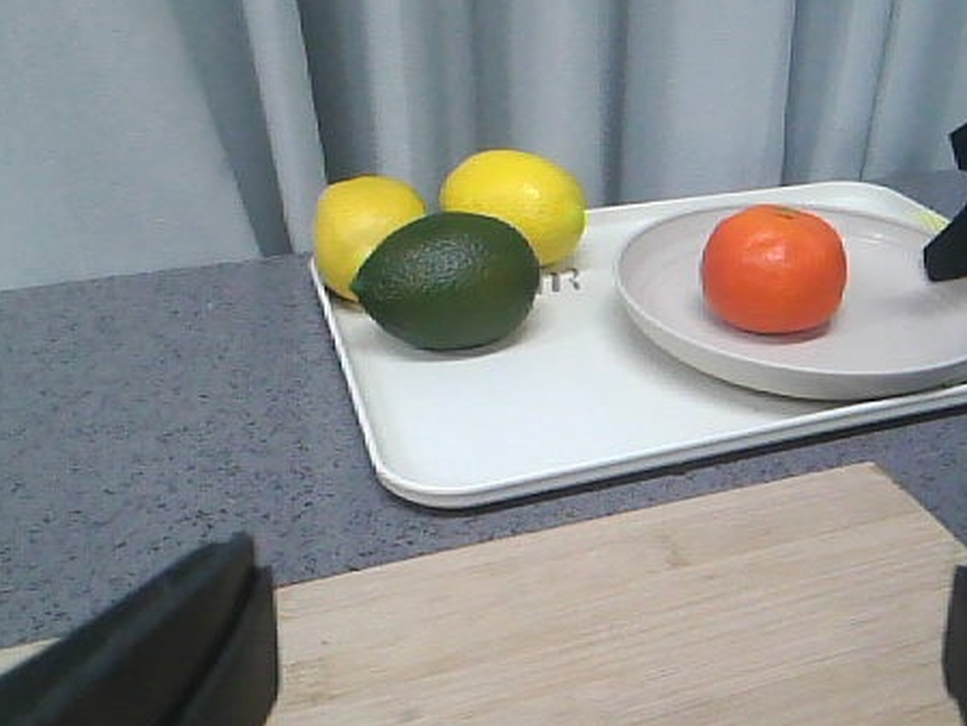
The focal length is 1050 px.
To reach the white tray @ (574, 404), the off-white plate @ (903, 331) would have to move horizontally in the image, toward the left.
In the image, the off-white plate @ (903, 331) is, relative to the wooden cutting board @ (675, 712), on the right.
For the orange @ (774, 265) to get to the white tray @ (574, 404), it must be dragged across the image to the left.
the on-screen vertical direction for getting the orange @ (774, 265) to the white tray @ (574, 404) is down
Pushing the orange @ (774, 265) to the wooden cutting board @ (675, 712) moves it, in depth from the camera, closer
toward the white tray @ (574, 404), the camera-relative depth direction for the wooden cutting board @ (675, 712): farther
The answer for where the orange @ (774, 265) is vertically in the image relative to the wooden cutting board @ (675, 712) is up.
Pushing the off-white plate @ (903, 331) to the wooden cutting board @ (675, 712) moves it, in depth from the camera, closer
